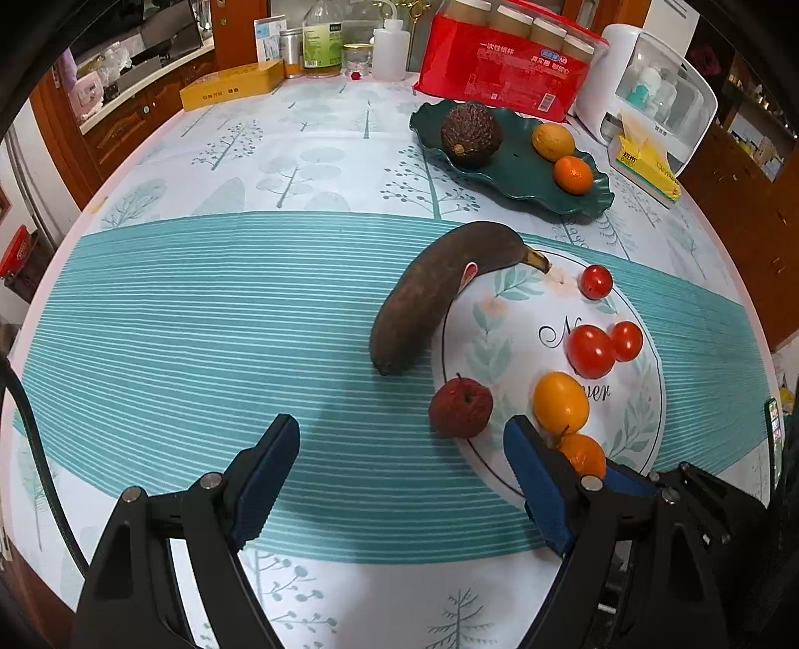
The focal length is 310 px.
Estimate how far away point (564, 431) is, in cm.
13.8
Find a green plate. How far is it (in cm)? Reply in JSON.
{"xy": [517, 172], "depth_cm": 26.8}
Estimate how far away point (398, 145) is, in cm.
27.8
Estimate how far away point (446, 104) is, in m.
0.304
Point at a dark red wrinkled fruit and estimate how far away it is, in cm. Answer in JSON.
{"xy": [459, 411], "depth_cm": 13.5}
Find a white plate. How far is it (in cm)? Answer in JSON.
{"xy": [503, 332], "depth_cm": 18.5}
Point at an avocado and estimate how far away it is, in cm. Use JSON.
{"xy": [470, 129], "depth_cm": 22.3}
